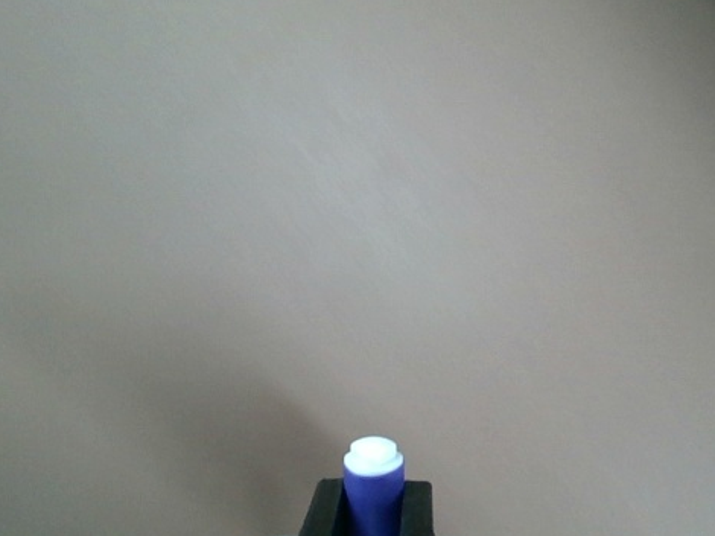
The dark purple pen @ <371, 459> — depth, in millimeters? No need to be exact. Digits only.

144

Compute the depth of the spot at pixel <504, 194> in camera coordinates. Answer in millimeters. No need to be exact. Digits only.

360

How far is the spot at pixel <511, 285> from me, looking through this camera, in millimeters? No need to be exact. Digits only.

359

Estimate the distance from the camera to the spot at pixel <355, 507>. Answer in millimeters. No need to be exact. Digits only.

146

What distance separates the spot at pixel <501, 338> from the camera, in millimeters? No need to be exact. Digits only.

358

